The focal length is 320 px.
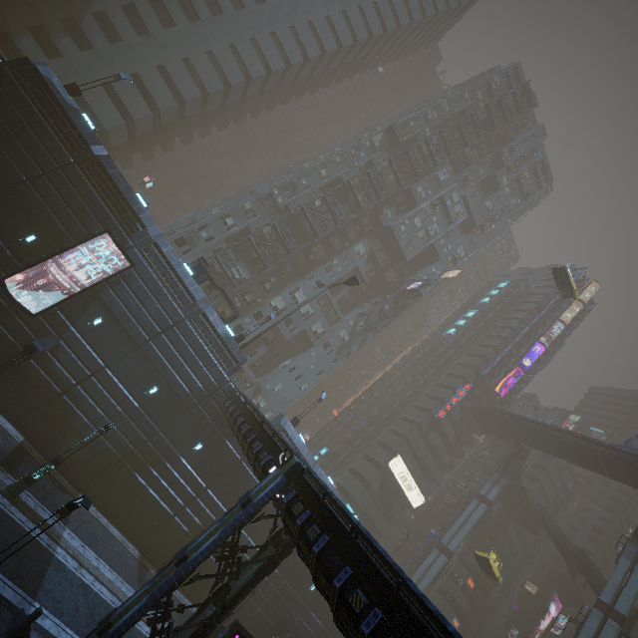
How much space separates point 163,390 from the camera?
23.5 metres

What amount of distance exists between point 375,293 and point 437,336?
26.5m

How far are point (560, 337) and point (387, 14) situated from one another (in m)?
64.3

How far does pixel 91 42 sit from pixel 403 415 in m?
61.3

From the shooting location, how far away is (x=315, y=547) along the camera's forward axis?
9.81 metres

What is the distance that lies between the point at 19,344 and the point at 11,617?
1406 centimetres

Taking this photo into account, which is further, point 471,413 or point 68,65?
point 471,413

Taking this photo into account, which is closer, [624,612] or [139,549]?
[139,549]

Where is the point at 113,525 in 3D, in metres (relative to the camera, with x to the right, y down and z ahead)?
(-14.47, 14.54, 22.42)

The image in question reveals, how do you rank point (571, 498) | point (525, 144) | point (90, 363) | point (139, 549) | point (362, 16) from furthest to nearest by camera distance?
point (571, 498)
point (525, 144)
point (362, 16)
point (139, 549)
point (90, 363)

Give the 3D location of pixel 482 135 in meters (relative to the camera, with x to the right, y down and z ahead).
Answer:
(27.49, -30.83, 53.47)

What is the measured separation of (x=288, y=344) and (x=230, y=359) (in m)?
22.1

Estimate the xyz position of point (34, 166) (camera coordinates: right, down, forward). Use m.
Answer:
(-17.43, -9.31, 19.53)

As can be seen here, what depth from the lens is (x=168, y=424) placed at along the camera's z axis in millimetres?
23984

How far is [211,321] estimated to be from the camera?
25.0m

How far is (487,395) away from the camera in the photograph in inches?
2298

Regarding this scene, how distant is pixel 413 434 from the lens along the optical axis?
4975 cm

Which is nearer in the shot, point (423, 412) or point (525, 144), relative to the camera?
point (423, 412)

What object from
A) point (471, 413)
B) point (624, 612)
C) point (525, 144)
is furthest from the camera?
point (525, 144)

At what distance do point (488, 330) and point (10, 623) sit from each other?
6811 centimetres

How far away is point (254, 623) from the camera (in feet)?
90.4

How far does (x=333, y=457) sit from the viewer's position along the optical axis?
175ft

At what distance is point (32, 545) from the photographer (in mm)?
15469
